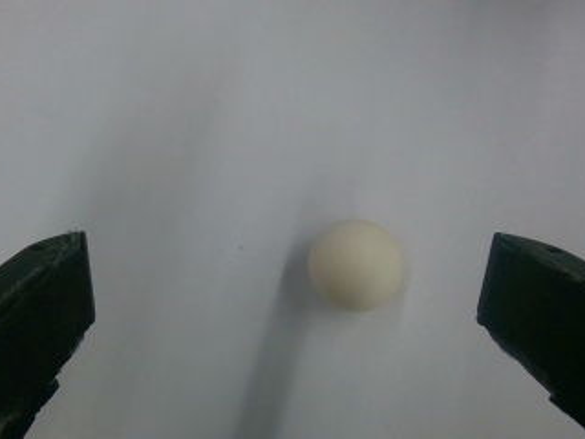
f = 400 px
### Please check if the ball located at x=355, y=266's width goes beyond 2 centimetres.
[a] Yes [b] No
a

